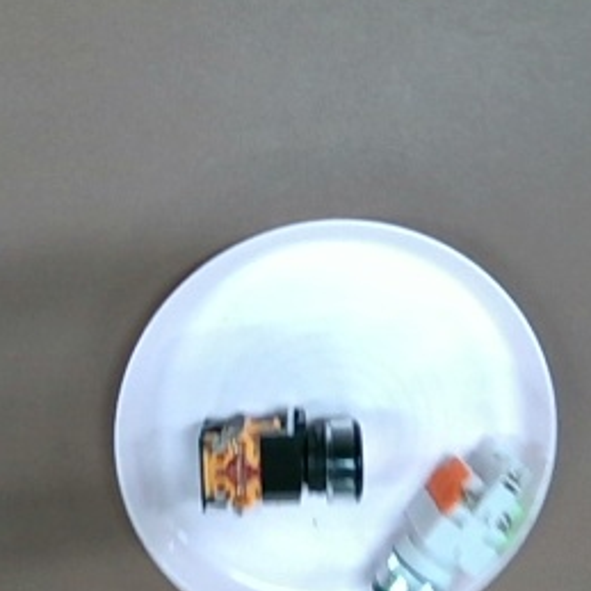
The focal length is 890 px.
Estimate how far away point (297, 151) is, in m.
0.358
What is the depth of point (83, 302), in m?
0.370
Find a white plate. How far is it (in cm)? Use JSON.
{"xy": [368, 322], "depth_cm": 37.3}
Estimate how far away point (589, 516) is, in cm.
40.2
